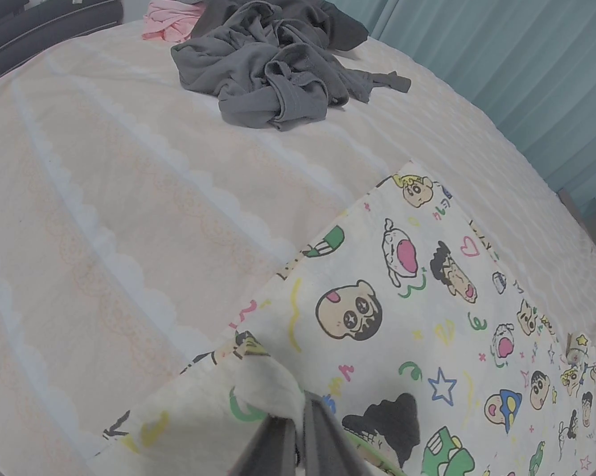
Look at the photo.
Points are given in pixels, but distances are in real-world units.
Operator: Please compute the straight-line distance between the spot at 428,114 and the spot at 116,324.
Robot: 57.2 centimeters.
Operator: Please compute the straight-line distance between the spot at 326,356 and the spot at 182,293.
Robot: 8.6 centimeters.
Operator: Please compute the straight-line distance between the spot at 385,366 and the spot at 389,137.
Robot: 27.3 centimeters.
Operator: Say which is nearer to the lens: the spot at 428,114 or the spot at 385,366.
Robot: The spot at 385,366.
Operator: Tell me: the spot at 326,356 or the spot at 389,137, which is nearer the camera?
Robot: The spot at 326,356.
